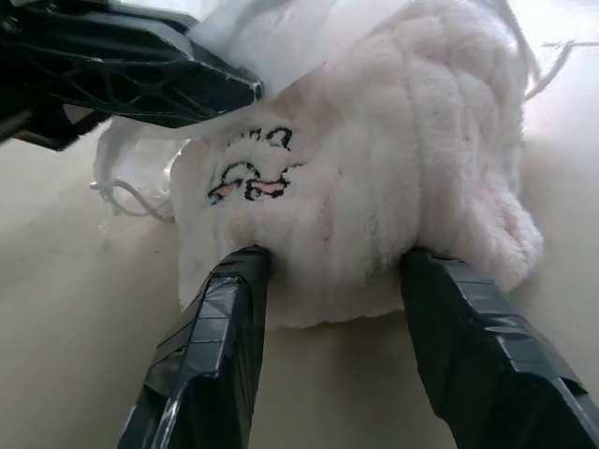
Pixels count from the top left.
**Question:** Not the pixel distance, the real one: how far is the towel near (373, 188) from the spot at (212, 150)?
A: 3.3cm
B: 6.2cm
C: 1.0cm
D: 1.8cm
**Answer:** B

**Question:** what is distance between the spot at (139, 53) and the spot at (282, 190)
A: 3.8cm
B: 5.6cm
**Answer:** B

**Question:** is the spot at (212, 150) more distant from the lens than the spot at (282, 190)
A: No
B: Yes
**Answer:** B

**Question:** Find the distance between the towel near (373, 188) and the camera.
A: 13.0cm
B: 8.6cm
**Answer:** B

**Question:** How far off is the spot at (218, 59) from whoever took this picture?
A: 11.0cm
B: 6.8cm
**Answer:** A

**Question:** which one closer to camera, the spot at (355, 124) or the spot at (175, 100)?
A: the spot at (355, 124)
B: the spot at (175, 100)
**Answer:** A

